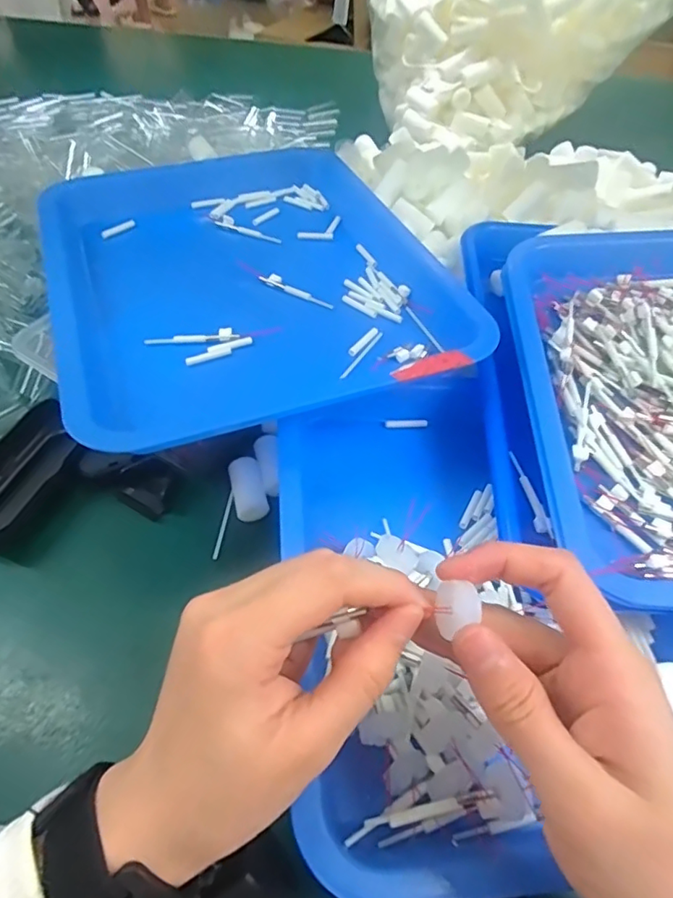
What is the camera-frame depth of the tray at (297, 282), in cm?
42.7
